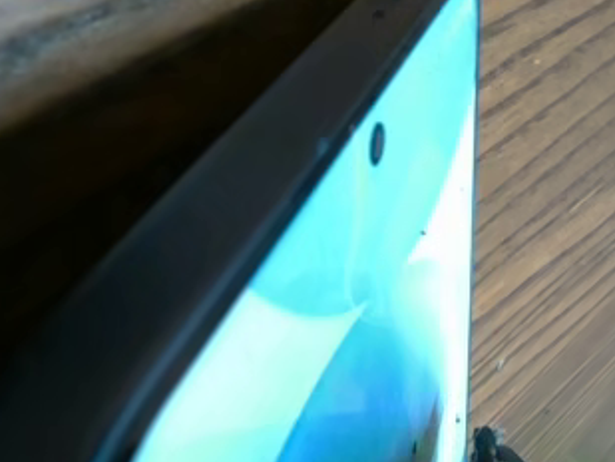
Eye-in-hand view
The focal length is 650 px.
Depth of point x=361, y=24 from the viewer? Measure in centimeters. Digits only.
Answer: 6.7
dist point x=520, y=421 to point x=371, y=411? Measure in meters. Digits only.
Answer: 0.118
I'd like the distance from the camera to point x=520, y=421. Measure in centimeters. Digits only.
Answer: 17.4
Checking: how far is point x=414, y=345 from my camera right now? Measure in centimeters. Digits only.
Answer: 8.0
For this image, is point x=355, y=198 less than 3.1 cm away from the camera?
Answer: no
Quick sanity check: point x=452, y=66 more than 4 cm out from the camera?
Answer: yes
